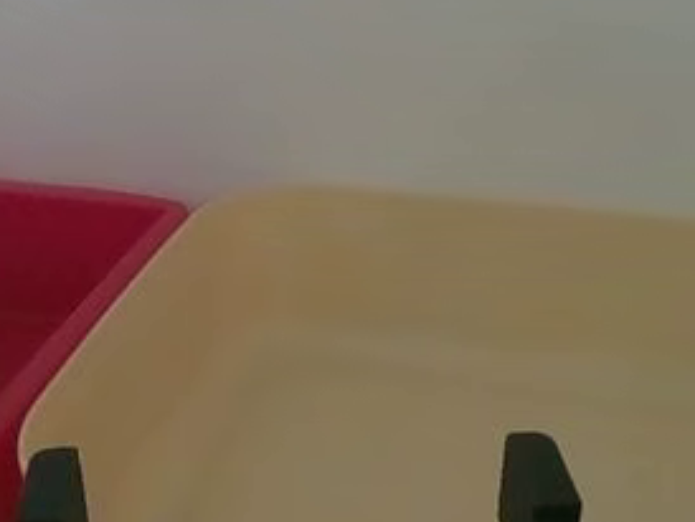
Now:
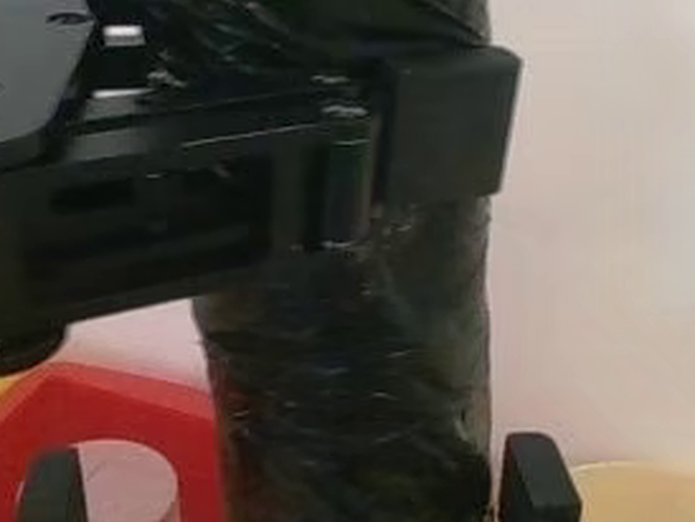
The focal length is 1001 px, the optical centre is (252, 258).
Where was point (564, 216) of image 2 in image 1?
[224, 2]
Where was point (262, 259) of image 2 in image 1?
moved
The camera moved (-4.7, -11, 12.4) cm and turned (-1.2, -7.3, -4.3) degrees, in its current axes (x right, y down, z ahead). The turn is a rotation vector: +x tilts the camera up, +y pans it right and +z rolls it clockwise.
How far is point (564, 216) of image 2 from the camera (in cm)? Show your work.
In image 1: (224, 2)
Lens distortion: small
Corrected for the turn = (224, 2) rotated by (1.2, 7.3, 4.3) degrees = (372, -19)
Disparity in y = -19 − 216 = -235 px
Pixels from centre = -19 − 258 = -277 px
Depth = (focal length × move down − pixels from centre × move ahead) / disparity = (1001 × (-11) − (-277) × 12.4) / (-235) = (-11011 − (-3434.8)) / (-235) = -7576.2 / (-235) = 32.2 cm
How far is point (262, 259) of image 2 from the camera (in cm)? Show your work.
In image 1: it moved, so can't triangulate
Depth ≈ 12.6 cm
